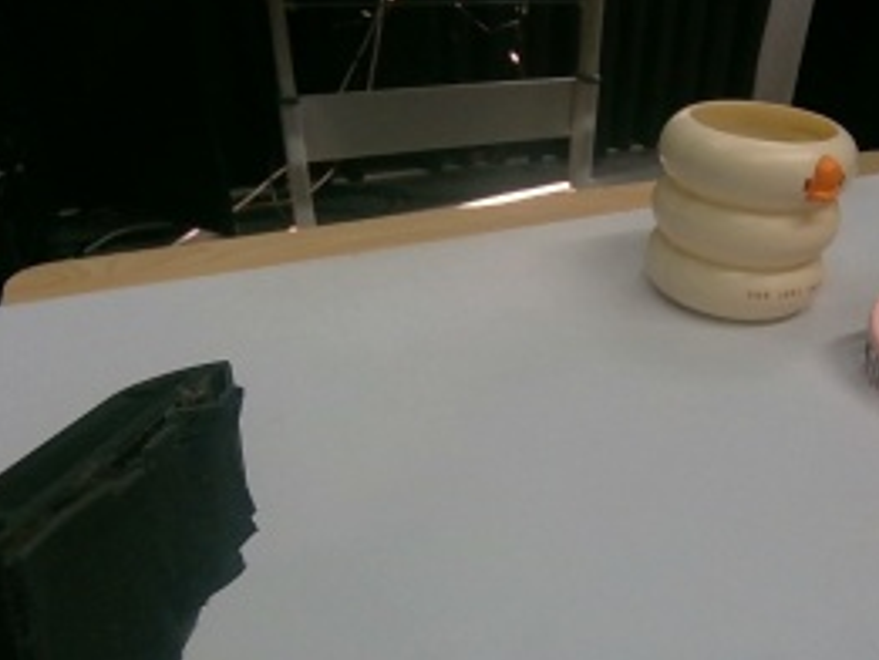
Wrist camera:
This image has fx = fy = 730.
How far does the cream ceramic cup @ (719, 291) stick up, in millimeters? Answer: 31 millimeters
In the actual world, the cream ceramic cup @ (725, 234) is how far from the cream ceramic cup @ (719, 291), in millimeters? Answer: 33 millimeters
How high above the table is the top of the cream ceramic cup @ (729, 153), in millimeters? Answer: 99 millimeters
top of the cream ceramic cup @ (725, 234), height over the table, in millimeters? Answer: 61 millimeters
